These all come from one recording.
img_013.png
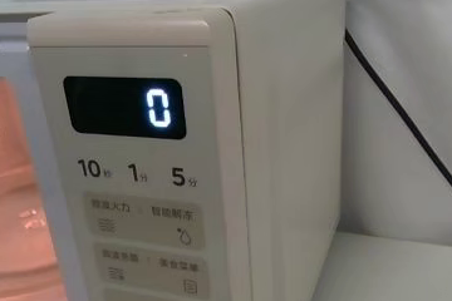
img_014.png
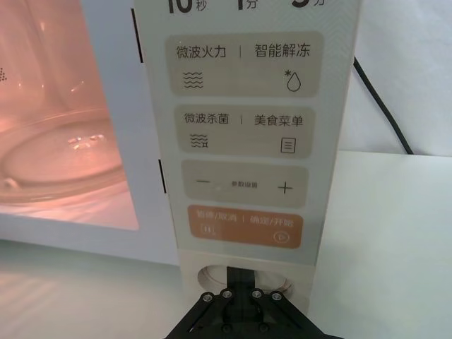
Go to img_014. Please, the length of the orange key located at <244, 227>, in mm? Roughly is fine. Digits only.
59

